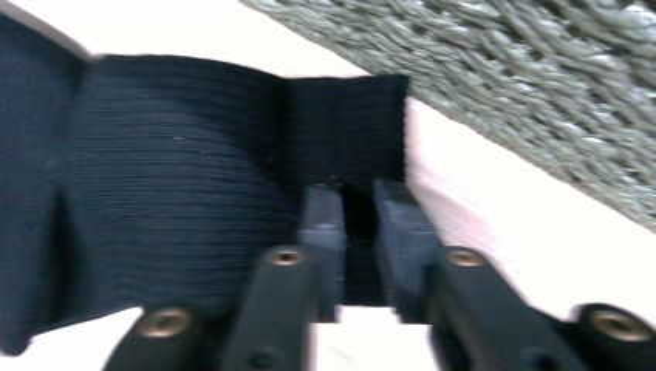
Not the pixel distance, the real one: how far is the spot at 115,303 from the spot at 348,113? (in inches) Approx. 3.4 inches.
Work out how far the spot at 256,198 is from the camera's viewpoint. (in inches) Approx. 3.6 inches.
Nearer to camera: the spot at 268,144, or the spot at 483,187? The spot at 268,144.
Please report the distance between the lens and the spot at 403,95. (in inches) Approx. 3.9 inches.
